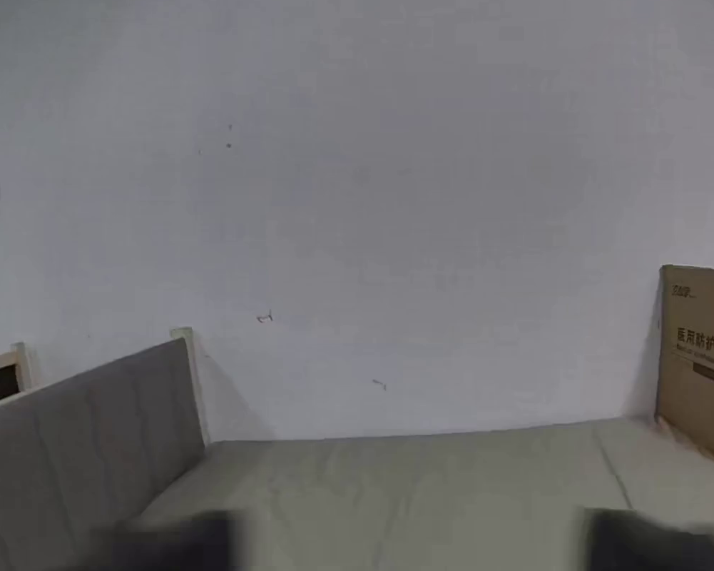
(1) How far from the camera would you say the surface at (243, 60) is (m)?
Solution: 1.181
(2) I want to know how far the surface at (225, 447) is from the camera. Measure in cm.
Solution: 117.4
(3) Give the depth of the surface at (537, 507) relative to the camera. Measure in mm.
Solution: 691
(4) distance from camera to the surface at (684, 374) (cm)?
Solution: 91.7
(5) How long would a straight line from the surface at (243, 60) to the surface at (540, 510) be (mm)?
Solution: 1492
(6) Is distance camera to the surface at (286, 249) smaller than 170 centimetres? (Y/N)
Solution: Y
